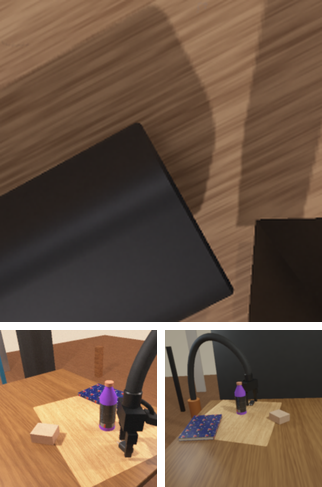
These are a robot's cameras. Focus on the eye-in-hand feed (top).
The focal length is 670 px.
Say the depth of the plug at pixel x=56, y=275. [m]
around 0.100 metres
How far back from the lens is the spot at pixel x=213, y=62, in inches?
around 4.7 inches
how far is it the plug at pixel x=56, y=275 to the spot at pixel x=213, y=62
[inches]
around 1.8 inches
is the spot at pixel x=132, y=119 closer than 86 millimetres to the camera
no
